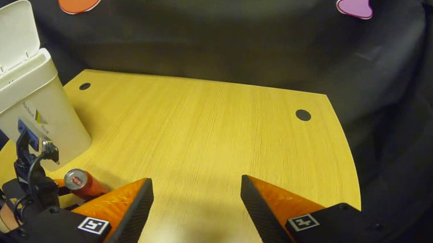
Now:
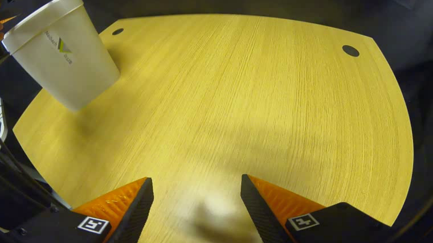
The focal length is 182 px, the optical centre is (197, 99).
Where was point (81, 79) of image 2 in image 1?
[57, 147]
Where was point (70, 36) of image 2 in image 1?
[46, 108]
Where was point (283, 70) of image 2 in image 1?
[242, 144]
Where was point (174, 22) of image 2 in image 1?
[141, 83]
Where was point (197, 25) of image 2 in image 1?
[163, 89]
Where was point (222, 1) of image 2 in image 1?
[188, 66]
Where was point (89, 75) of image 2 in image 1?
[65, 144]
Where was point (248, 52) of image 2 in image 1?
[211, 125]
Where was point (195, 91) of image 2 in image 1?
[165, 167]
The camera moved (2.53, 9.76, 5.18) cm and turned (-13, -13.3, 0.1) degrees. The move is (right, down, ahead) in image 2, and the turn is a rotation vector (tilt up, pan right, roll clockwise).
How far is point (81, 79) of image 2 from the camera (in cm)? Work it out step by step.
In image 1: (57, 147)
Lens distortion: too large to triangulate
Depth ≈ 35.8 cm
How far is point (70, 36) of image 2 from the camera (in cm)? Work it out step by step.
In image 1: (46, 108)
Lens distortion: too large to triangulate
Depth ≈ 28.5 cm
